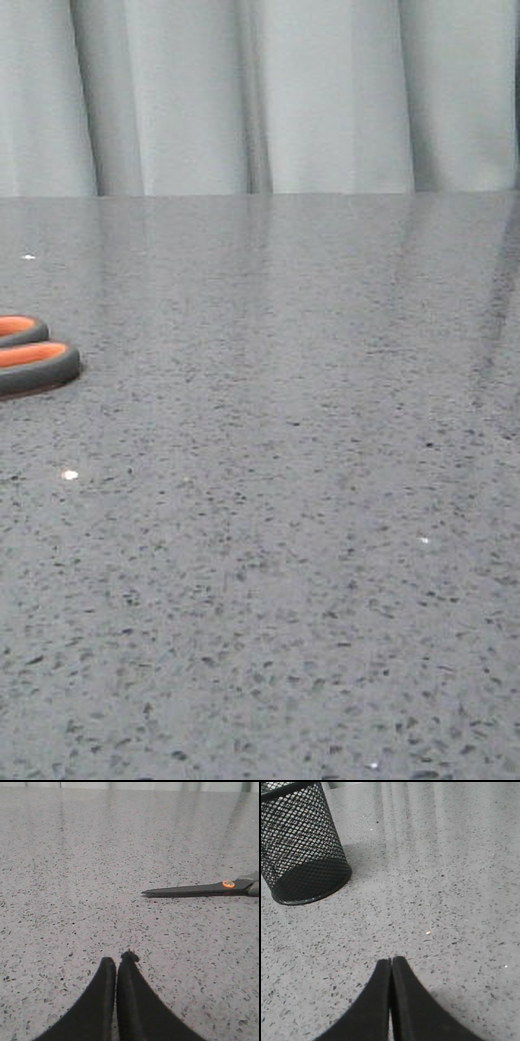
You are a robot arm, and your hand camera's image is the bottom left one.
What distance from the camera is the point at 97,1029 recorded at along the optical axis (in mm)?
65

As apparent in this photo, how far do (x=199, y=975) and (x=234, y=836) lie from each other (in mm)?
266

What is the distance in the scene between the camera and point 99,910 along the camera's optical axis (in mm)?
219

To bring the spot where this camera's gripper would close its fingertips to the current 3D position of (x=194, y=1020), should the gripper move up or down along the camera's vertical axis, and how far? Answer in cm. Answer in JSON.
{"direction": "down", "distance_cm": 3.0}

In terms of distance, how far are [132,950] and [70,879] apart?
0.11 m

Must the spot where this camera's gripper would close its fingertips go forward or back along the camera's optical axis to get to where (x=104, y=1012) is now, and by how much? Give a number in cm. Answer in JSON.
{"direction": "back", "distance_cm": 4.4}

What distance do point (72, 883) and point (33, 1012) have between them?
0.13 metres

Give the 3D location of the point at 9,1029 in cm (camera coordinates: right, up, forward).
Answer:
(-6.1, -6.0, 13.7)

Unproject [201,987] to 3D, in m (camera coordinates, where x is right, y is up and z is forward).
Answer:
(0.043, -0.046, 0.165)

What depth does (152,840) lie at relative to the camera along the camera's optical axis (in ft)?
1.14

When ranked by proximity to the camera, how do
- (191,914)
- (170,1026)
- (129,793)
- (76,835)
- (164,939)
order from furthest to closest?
1. (129,793)
2. (76,835)
3. (191,914)
4. (164,939)
5. (170,1026)

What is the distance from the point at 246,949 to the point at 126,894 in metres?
0.10

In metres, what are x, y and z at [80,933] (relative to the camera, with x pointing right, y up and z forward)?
(-0.036, -0.016, 0.196)

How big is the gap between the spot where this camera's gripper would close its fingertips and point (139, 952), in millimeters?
68

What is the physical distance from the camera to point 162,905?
0.755ft

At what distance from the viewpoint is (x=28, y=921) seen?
20.4cm

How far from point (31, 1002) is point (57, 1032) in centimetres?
9.7

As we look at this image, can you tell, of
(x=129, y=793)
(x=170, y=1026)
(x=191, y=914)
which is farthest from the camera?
(x=129, y=793)

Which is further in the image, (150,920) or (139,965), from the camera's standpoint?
(150,920)

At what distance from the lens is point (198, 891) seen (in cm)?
24.0

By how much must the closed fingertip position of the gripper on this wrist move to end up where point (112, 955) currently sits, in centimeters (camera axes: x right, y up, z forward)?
(-0.5, -0.1, 6.3)

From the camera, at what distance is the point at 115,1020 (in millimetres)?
106

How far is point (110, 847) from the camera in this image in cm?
32.2

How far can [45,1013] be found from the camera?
145 millimetres

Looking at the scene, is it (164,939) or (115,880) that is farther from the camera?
(115,880)

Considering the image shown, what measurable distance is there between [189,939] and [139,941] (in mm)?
37

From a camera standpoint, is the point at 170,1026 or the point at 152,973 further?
the point at 152,973
